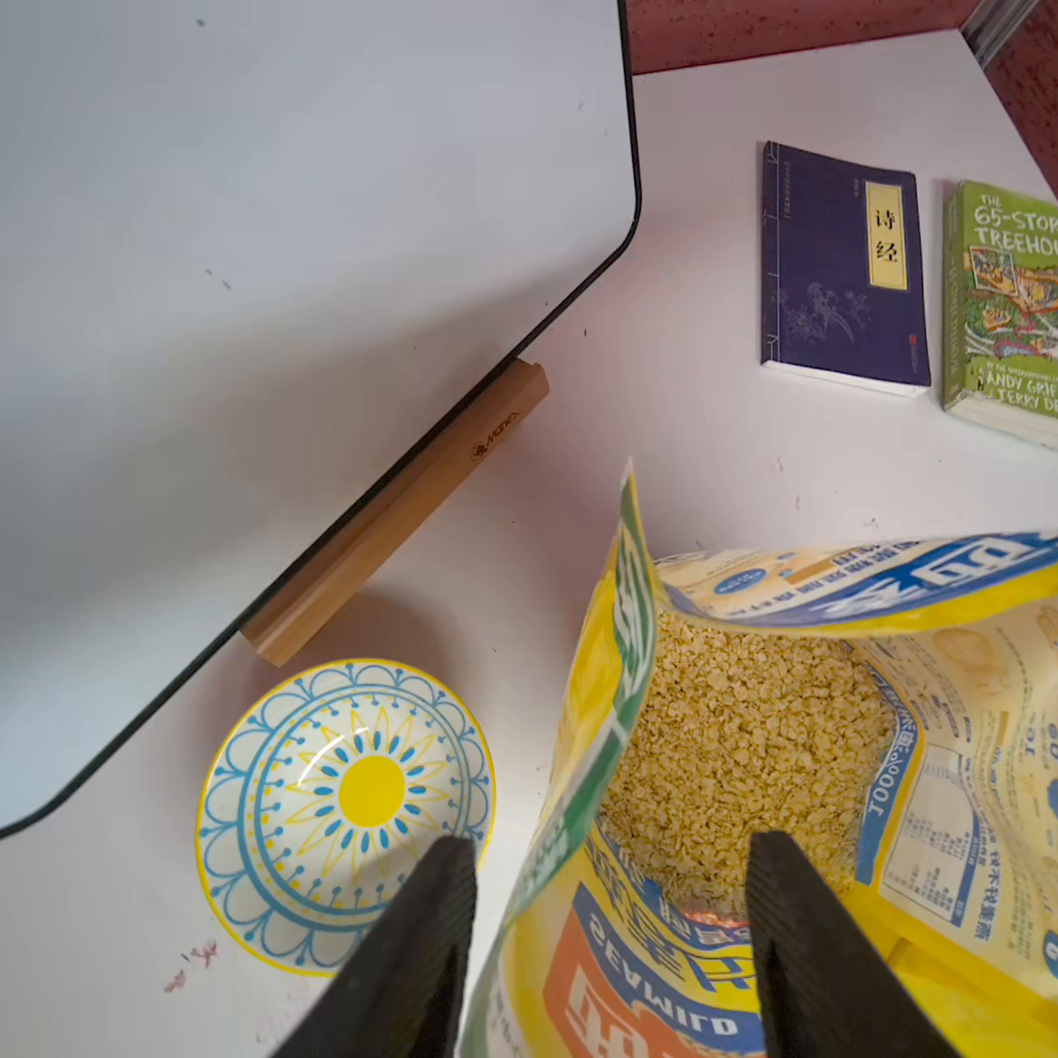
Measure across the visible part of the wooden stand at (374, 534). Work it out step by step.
Real size ≈ 18.8 cm
Edge pixels: (257, 652), (541, 368)
Apparent size = √((541 - 257)² + (652 - 368)²) = 402 px
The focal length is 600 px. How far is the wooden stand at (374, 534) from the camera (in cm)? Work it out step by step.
Depth = focal length · real size / apparent size = 600 · 18.8 / 402 = 28.1 cm
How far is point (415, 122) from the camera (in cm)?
22.8
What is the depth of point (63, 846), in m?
0.28
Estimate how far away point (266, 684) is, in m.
0.31
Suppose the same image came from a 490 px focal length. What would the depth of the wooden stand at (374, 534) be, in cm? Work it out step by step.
Depth = focal length · real size / apparent size = 490 · 18.8 / 402 = 22.9 cm
